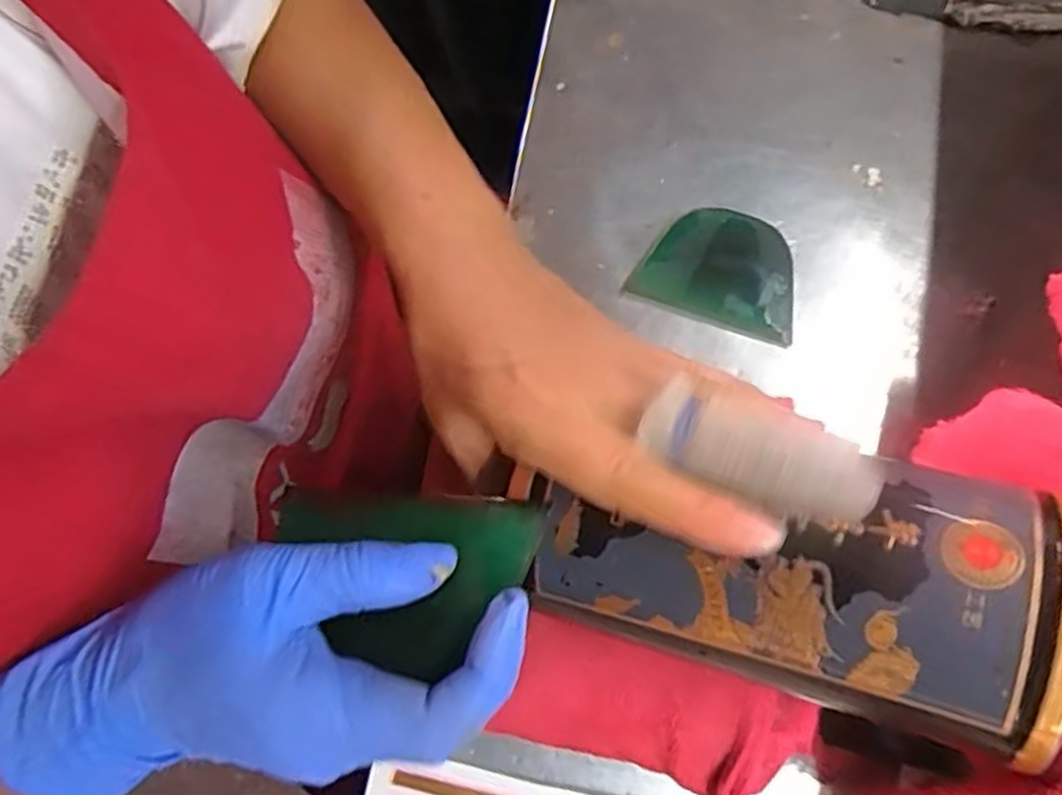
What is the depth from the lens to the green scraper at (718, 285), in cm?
38.8
